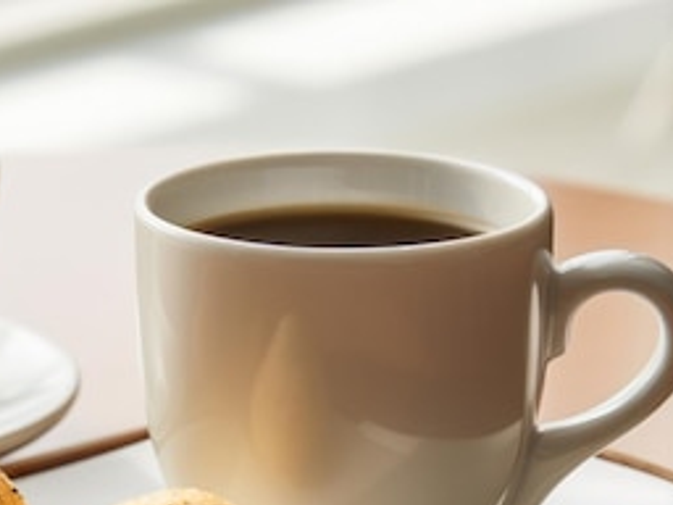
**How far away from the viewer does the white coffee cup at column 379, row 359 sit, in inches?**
29.0 in

